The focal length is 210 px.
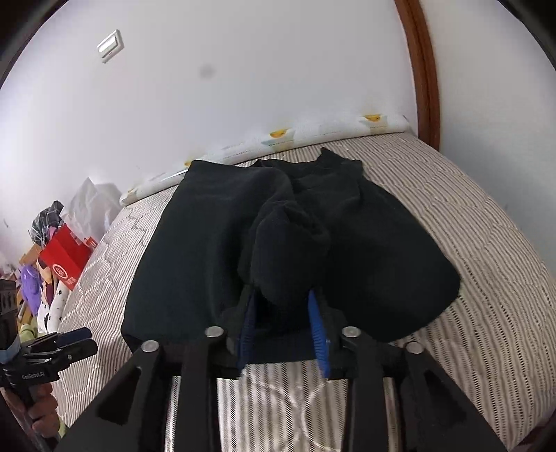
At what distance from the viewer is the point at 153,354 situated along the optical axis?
2.37 inches

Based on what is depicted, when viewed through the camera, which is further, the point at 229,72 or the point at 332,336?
the point at 229,72

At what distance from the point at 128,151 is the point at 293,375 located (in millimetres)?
710

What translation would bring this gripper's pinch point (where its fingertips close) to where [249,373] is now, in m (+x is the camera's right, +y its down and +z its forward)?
(-0.030, 0.082, 0.029)

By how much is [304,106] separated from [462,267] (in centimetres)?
48.6

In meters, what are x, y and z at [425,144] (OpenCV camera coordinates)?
(0.335, -0.217, 0.388)

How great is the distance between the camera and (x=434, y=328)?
0.141 m

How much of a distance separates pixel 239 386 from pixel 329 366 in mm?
131

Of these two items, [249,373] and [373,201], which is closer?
[249,373]

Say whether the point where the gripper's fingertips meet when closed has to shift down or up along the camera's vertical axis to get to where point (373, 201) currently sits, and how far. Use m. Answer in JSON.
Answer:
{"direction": "up", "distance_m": 0.082}

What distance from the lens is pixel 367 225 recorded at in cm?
22.2

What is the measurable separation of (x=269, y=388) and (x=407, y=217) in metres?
0.234

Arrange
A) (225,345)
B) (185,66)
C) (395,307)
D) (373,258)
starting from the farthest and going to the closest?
(185,66), (373,258), (395,307), (225,345)

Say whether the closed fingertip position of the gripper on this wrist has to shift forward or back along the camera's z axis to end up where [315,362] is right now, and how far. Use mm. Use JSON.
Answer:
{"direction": "forward", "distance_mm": 25}

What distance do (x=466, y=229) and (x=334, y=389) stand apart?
9.61 inches

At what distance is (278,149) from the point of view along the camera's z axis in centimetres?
49.2

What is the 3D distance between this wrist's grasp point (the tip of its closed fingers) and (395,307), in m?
0.099

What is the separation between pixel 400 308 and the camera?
15.3cm

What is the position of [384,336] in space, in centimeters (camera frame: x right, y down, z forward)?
(8.2, 8.1, 14.6)

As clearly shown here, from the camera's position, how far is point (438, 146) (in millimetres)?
466

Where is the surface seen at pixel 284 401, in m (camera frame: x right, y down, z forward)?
(0.002, 0.131, 0.134)

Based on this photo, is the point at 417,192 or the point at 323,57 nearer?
the point at 417,192

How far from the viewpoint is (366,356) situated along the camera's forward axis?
63mm

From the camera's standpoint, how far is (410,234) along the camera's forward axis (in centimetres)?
20.8

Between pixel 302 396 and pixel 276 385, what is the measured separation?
0.94 inches

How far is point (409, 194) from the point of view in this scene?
10.82 inches

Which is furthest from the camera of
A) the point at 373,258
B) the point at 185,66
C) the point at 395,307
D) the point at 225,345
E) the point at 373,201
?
the point at 185,66
